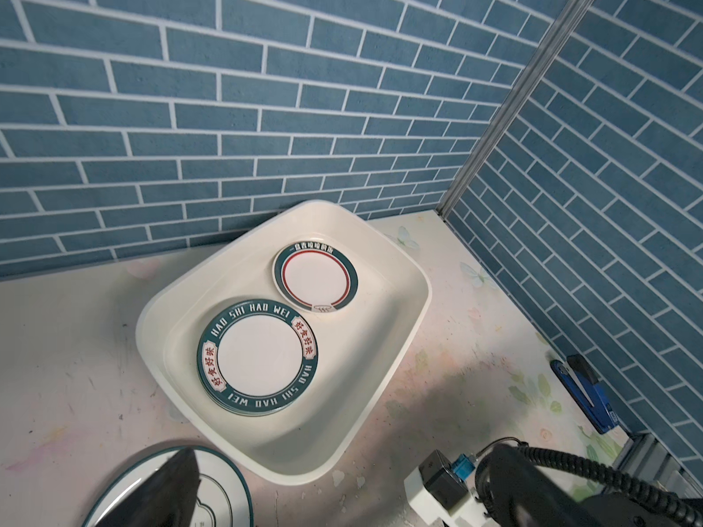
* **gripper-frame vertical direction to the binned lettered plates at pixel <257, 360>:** down
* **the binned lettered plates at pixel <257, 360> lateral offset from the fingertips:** left by 129 mm
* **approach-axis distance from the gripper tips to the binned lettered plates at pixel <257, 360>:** 312 mm
